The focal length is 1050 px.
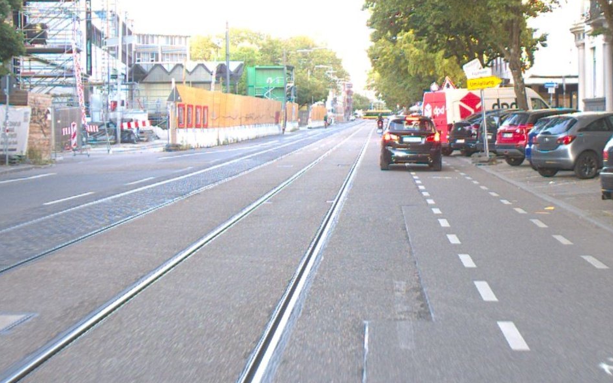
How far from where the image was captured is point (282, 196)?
69.2 ft

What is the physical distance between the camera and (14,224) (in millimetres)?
16119

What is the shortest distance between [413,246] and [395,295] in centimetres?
357

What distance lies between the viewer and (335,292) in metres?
9.31

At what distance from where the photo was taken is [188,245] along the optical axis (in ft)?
42.9

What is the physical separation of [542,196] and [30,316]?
13431mm

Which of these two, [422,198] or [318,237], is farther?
[422,198]

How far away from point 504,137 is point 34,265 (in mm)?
21805

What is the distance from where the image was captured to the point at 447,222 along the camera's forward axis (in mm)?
15353

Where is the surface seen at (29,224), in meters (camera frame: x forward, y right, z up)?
(16.11, -4.14, -0.45)

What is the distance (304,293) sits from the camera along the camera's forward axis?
30.6 ft

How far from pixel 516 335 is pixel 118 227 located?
887cm

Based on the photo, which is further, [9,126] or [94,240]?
[9,126]

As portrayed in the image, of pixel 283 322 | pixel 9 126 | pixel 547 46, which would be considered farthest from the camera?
pixel 547 46

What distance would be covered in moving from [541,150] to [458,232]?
11353 millimetres

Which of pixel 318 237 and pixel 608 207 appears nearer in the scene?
pixel 318 237

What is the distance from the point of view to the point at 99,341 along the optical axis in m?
7.45

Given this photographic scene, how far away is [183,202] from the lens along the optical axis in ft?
64.4

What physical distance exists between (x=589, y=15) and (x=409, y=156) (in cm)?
1663

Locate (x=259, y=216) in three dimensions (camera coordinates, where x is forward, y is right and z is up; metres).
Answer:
(16.82, -0.74, -0.37)

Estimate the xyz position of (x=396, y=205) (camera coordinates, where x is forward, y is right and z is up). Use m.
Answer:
(18.53, 1.59, -0.23)

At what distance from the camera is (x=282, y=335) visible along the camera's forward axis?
763cm

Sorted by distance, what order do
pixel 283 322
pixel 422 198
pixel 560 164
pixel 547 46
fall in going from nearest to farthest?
pixel 283 322
pixel 422 198
pixel 560 164
pixel 547 46
